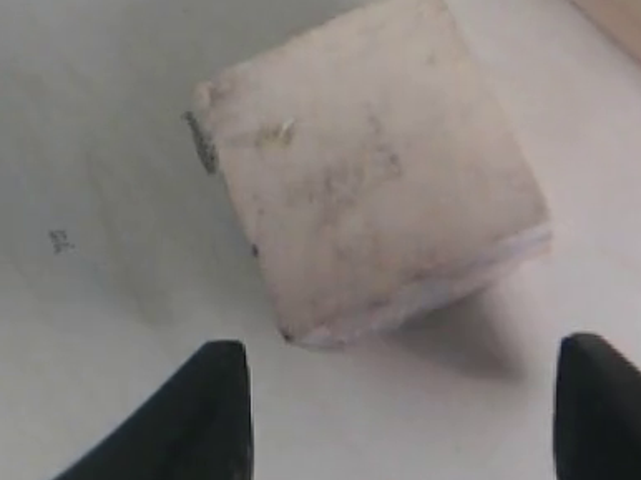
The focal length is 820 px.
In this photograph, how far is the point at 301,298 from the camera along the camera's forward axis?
0.108 m

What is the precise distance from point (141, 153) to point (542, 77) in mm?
78

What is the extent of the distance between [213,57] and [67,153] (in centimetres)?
3.4

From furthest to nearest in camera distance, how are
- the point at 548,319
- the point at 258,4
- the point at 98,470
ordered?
the point at 258,4
the point at 548,319
the point at 98,470

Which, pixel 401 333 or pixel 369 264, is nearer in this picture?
pixel 369 264

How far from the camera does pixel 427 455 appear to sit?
139 mm

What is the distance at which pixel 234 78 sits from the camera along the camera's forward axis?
0.382ft

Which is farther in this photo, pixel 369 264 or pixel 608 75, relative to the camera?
pixel 608 75

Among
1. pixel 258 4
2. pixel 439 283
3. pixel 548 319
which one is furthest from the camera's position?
pixel 258 4

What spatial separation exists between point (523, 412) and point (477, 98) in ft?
0.189

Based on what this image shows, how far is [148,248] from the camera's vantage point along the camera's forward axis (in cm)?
15.8

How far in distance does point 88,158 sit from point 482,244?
0.299 feet

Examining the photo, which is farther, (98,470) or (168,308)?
(168,308)

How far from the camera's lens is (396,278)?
10.5cm

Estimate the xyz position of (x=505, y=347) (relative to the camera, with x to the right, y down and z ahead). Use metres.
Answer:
(0.032, 0.018, 0.139)

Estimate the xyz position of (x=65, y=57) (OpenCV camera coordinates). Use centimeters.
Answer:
(-5.1, -3.7, 17.0)

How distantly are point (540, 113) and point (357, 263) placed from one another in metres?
0.057

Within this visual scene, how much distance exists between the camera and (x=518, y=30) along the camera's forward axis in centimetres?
14.8

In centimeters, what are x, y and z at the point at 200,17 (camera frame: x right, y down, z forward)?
(-2.4, -4.5, 16.4)

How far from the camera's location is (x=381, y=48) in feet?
0.366

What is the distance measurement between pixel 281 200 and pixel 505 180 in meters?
0.030

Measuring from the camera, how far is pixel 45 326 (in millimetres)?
160

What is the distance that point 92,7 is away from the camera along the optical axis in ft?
0.559
